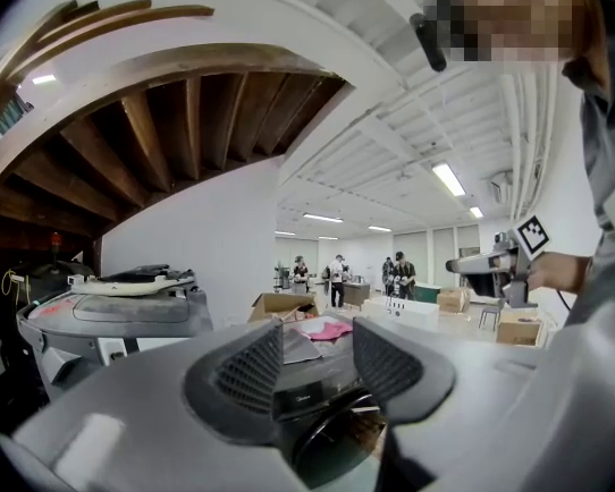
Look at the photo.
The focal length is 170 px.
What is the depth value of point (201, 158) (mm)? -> 1304 millimetres
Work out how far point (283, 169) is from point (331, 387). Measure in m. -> 2.215 metres
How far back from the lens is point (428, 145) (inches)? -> 63.2 inches
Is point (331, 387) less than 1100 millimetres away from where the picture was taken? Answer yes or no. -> yes
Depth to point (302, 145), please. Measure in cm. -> 157.7 centimetres
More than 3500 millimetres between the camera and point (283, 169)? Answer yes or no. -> no
